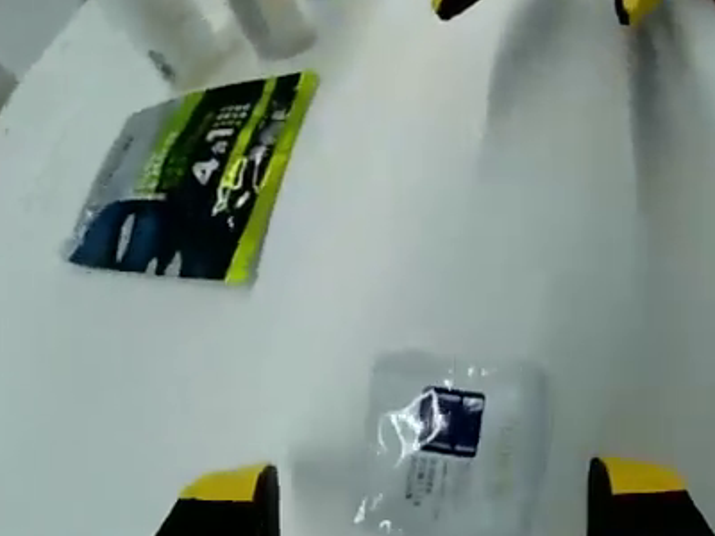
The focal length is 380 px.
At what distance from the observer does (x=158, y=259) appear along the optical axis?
0.17 metres

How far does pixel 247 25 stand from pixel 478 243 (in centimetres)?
17.5

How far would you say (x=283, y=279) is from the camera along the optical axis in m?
0.15

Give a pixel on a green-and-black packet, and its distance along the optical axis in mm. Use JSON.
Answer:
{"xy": [201, 177], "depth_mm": 177}

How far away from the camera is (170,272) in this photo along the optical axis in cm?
16.5

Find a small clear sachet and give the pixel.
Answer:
[451, 442]

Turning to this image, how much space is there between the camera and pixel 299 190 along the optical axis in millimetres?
162

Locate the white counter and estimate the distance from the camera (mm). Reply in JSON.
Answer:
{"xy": [603, 201], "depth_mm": 127}

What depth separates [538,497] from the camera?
0.10m

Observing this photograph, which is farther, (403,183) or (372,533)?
(403,183)

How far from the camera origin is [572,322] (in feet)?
0.38

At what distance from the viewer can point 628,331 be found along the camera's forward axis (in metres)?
0.11

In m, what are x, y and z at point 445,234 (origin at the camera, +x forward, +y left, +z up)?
(0.138, -0.033, 0.012)

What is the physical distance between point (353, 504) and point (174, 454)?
0.270ft

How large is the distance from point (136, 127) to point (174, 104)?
0.04m

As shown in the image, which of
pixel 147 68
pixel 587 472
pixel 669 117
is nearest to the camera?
pixel 587 472

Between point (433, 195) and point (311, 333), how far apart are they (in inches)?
2.77

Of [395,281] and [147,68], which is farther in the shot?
[147,68]

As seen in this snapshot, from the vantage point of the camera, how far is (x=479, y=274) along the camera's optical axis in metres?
0.13

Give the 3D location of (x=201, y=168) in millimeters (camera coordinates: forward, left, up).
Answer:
(179, 82, 51)
